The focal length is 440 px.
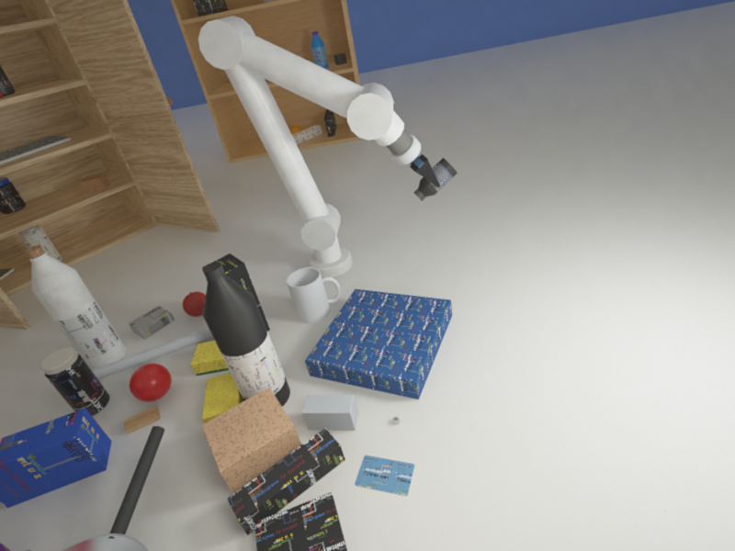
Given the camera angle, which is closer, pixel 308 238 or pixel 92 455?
pixel 92 455

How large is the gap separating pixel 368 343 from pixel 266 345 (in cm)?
20.9

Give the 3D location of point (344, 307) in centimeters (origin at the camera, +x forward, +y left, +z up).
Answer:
(100.1, 5.1, -7.2)

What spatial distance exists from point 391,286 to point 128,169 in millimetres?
1120

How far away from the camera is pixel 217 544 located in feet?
2.136

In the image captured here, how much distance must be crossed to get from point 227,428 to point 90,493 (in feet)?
0.893

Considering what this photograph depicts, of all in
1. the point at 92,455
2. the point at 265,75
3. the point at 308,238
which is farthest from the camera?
the point at 308,238

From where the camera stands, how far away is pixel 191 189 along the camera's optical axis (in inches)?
58.83

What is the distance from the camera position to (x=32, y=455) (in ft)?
2.396

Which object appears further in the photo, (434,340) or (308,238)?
(308,238)

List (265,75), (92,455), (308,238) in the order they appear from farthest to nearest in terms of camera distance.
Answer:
(308,238)
(265,75)
(92,455)

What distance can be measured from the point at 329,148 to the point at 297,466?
175.0cm

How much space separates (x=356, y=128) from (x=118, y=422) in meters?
0.761

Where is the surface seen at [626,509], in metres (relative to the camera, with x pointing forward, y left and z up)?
(0.595, -0.349, -0.315)

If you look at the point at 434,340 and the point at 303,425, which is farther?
the point at 434,340

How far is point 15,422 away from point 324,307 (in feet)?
2.297

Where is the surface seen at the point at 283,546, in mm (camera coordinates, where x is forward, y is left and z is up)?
(615, 117, -378)

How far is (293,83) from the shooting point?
0.900m

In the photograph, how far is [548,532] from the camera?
0.588 meters

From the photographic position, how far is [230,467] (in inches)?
26.78

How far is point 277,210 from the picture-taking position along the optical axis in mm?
1641

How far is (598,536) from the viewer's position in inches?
22.57

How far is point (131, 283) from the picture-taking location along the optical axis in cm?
136.8
